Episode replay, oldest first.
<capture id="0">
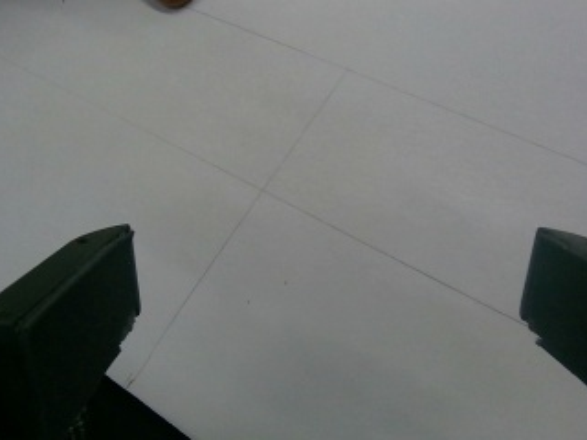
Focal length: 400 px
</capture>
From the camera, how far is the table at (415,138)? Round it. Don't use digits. twenty-one centimetres
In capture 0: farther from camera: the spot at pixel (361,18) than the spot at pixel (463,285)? yes
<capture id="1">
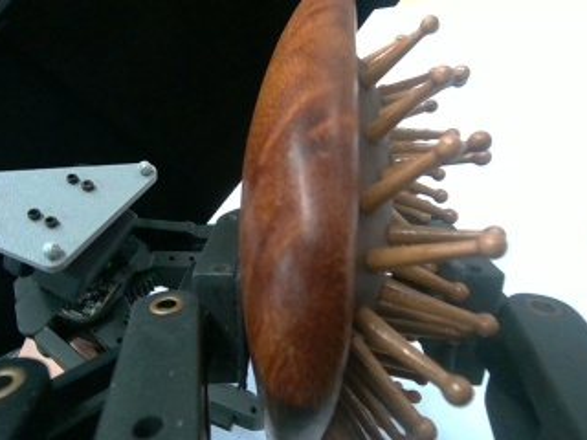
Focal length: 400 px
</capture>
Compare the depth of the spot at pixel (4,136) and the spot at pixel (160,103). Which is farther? the spot at pixel (160,103)
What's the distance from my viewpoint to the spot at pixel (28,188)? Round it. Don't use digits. seventeen centimetres
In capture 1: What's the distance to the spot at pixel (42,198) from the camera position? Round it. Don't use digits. seventeen centimetres
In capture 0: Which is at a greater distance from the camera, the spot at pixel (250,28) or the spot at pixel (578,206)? the spot at pixel (250,28)
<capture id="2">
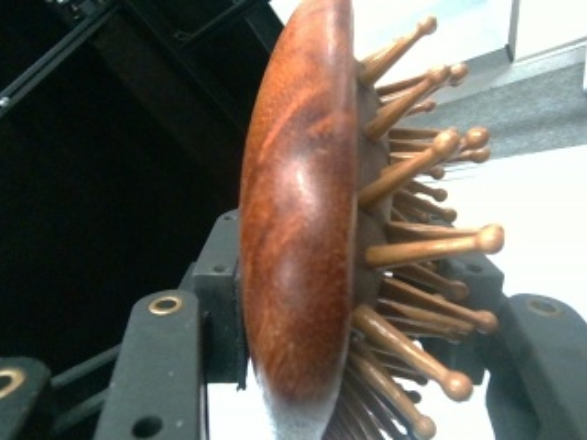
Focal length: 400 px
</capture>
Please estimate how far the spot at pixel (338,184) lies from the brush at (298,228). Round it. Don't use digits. one centimetre
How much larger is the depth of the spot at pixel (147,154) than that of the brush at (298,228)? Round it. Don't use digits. one hundred twenty-five centimetres
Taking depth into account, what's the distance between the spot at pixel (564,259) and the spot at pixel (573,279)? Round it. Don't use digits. two centimetres
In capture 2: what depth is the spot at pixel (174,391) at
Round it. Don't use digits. six centimetres
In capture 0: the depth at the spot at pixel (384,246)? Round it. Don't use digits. nineteen centimetres
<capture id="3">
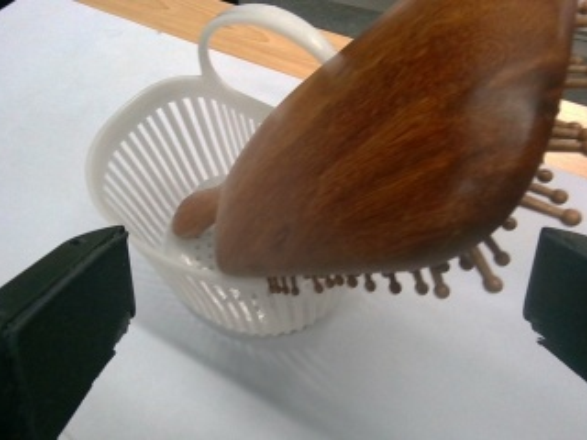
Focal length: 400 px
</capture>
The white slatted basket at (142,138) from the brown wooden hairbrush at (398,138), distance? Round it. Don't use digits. nineteen centimetres
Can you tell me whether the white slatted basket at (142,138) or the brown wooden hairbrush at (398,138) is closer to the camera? the brown wooden hairbrush
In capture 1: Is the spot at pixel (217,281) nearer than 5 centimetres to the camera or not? no
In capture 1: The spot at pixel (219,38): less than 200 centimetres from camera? yes
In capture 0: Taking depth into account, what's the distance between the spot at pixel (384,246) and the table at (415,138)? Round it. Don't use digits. six centimetres
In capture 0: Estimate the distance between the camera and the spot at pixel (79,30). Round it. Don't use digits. twenty-six centimetres
